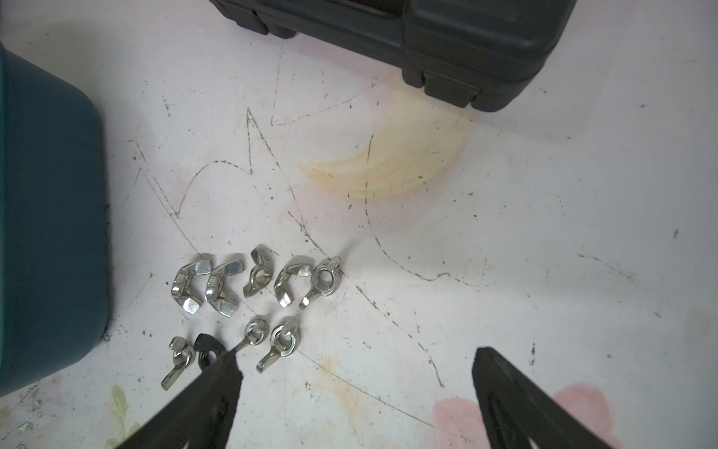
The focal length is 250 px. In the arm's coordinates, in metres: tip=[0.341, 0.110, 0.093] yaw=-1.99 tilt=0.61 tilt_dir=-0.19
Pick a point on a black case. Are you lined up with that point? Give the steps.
Black case: at (469, 50)
Spot straight below the gripper: (374, 315)
Error right in the image: about 0.051 m
Error up in the image: about 0.129 m
Image right, in the arm's axes = (cos(yaw), sin(yaw)) = (cos(-1.99), sin(-1.99)) = (-0.407, -0.913)
Image up, in the arm's axes = (-sin(yaw), cos(yaw)) = (0.913, -0.407)
Move = error right * image right + error up * image up = 0.051 * (-0.407, -0.913) + 0.129 * (0.913, -0.407) = (0.097, -0.099) m
Goal = tip + move = (0.341, 0.110) + (0.097, -0.099) = (0.438, 0.011) m
Length of the move = sqrt(0.097^2 + (-0.099)^2) = 0.139 m
Lined up (within 0.02 m)? 0.139 >= 0.02, so no
